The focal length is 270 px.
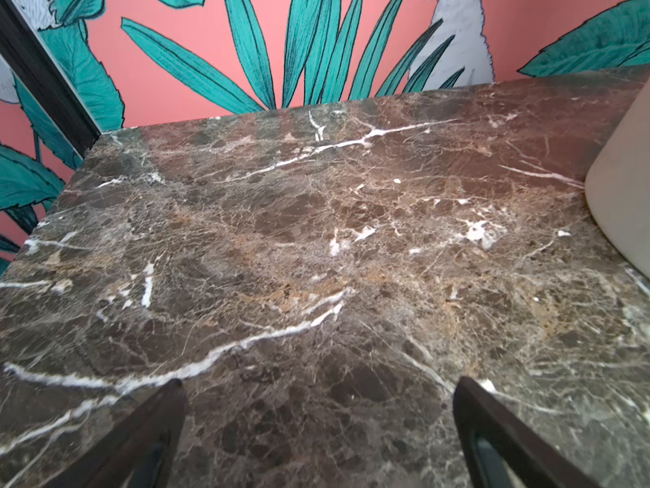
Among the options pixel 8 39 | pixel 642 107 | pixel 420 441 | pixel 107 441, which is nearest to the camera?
pixel 107 441

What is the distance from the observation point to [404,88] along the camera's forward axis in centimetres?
41.7

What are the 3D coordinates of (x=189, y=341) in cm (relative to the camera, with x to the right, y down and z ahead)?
(-9.1, 6.1, 18.3)

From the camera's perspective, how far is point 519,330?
0.586 feet

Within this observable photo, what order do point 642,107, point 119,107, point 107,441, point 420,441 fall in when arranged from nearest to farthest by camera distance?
point 107,441 → point 420,441 → point 642,107 → point 119,107

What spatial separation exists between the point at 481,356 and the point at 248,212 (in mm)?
207

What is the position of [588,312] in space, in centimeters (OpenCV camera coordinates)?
(17.1, 4.1, 18.4)

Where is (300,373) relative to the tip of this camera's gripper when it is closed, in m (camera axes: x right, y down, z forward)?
(-0.012, 0.025, 0.072)

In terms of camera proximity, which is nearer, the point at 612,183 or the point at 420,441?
the point at 420,441

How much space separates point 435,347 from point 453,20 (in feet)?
1.32

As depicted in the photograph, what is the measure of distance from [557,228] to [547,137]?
13.5 centimetres

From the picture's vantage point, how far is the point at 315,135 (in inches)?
12.87

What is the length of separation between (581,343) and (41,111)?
0.58 meters

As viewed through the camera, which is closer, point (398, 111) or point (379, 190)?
point (379, 190)

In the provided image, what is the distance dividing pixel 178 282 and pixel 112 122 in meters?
0.33

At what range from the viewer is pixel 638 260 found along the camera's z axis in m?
0.20

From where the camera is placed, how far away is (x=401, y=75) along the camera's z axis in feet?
1.32

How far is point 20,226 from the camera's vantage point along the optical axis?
0.977ft

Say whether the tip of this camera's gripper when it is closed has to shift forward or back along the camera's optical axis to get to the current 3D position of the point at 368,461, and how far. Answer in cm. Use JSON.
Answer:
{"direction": "forward", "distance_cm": 4.7}

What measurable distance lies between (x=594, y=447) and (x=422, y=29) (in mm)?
428

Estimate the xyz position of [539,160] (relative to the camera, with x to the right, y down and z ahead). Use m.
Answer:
(0.216, -0.079, 0.280)

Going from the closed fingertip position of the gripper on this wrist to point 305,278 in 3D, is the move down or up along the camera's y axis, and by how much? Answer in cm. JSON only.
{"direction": "up", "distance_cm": 2.4}

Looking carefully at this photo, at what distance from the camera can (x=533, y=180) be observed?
0.26 metres

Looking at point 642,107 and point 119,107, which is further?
point 119,107

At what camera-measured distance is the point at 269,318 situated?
0.19 meters

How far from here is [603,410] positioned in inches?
5.97

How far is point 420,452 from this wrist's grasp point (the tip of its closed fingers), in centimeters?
8.7
